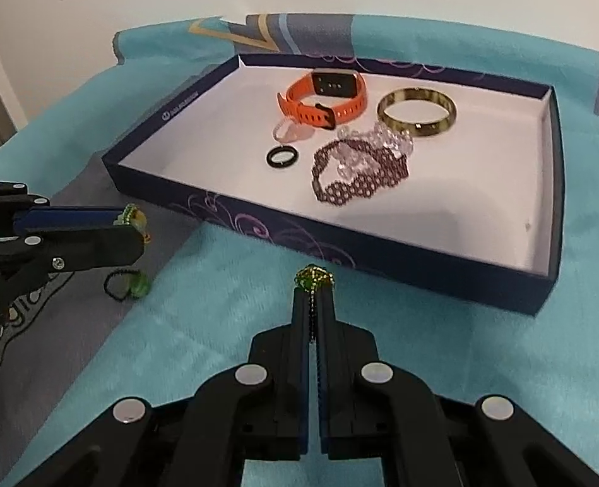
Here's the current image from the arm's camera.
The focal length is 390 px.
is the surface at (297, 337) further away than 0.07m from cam Yes.
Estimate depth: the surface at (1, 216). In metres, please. 0.147m, roughly.
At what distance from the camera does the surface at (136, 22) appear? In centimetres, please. The surface at (136, 22) sits about 52.5cm away.
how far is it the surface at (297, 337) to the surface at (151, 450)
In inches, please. roughly 1.8in
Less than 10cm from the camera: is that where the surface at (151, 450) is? Yes.
